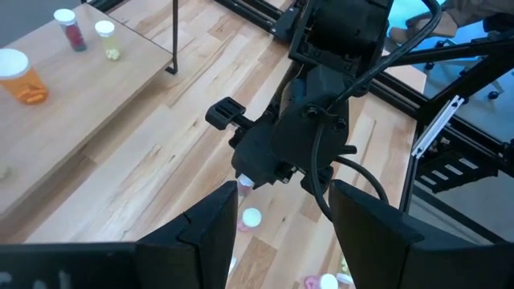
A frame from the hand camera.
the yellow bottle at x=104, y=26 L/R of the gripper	left
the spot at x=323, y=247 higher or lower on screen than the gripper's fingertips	lower
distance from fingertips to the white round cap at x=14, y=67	40.0 centimeters
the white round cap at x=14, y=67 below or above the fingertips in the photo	above
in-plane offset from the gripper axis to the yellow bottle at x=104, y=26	24.8 centimeters left, then 9.4 centimeters up
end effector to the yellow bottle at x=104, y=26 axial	33.5 centimeters
